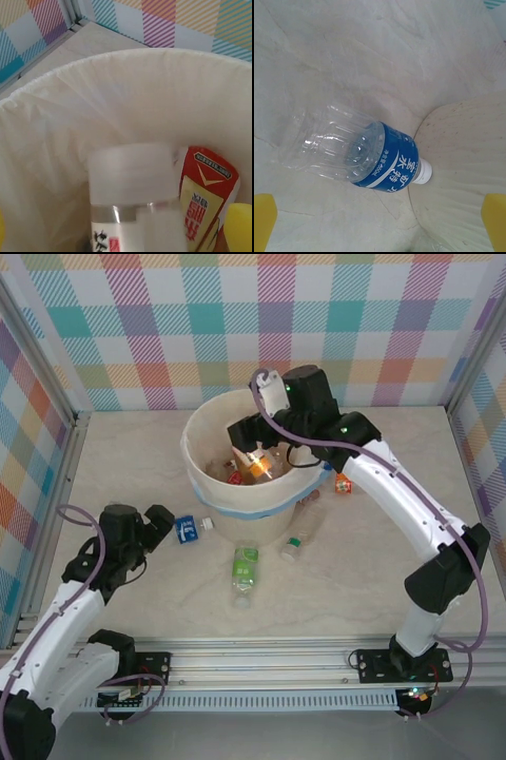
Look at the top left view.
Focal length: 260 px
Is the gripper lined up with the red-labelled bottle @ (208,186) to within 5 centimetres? no
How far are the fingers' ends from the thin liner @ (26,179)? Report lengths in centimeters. 15.7
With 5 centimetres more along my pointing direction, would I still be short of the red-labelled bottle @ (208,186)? yes
